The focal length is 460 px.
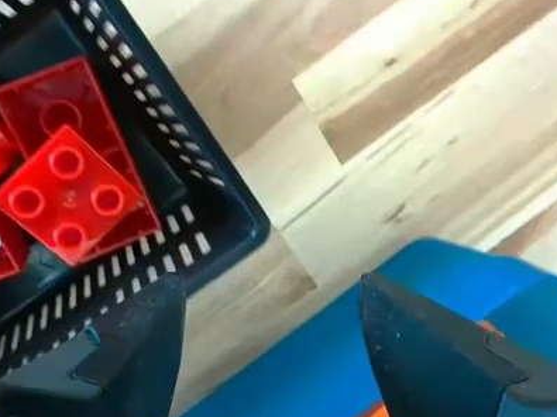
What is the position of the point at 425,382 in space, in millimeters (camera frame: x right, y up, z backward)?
(25, -30, -81)

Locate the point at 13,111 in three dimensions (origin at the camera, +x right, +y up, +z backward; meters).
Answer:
(-0.086, 0.031, -0.140)

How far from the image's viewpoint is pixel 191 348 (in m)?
0.212

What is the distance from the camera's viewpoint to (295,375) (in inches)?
7.69

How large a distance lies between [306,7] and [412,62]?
0.053m

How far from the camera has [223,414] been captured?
0.661ft

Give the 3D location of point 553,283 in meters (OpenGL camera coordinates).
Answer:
(0.100, -0.028, -0.175)

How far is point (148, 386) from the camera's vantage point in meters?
0.076

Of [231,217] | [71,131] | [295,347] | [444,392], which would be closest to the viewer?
[444,392]

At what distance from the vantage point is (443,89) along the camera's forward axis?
0.211 m

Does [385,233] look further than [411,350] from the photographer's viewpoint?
Yes

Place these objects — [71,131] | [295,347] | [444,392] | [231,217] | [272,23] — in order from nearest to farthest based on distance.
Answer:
[444,392]
[71,131]
[231,217]
[272,23]
[295,347]

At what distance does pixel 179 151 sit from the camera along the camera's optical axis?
0.167 m

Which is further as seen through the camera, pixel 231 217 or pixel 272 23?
pixel 272 23

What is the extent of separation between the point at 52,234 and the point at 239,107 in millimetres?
89

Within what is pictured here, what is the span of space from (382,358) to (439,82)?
151 mm

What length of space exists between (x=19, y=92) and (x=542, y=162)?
0.235 m

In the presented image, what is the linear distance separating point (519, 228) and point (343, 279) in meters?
0.098

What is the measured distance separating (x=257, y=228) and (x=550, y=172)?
175 mm

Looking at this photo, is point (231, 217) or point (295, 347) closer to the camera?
point (231, 217)

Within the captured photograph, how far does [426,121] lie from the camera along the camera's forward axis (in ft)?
0.699

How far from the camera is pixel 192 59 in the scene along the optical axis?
175 mm

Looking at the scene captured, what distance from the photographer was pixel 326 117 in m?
0.198
